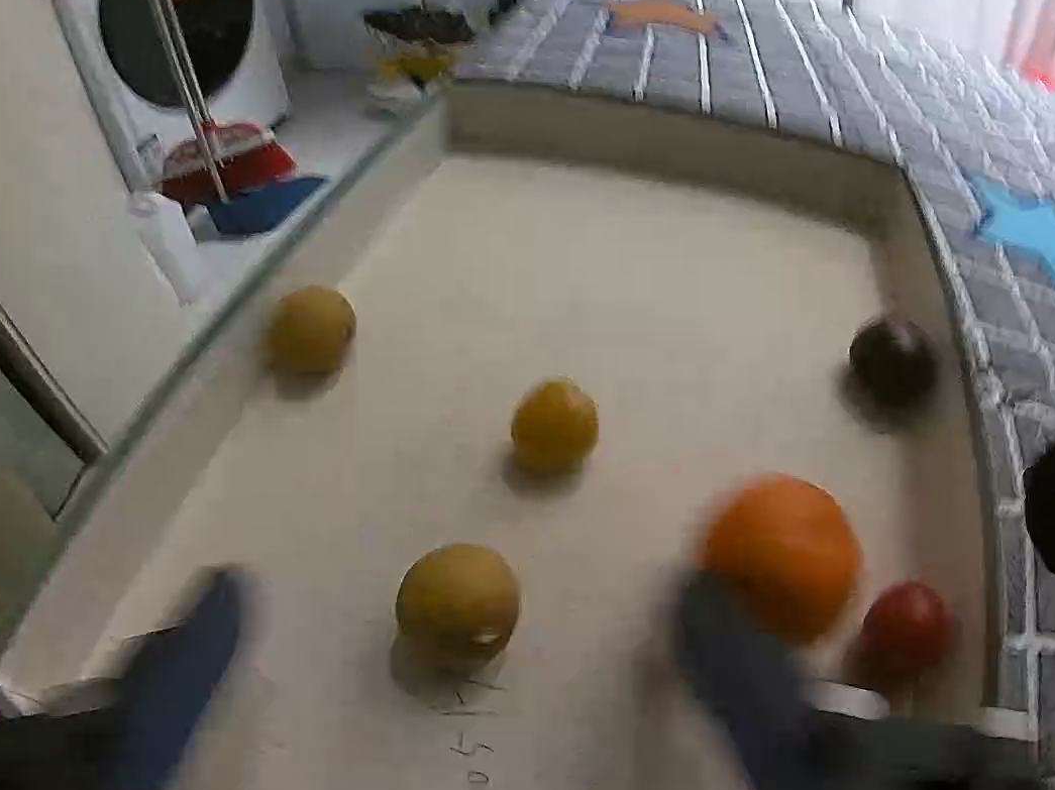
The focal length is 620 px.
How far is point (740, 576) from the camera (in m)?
0.107
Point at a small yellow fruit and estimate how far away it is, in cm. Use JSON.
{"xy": [461, 590], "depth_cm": 11.3}
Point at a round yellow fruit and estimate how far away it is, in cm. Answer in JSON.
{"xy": [551, 431], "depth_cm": 14.8}
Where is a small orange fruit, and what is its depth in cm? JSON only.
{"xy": [781, 541], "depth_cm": 10.4}
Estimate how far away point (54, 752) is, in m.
0.060
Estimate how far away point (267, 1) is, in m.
1.560
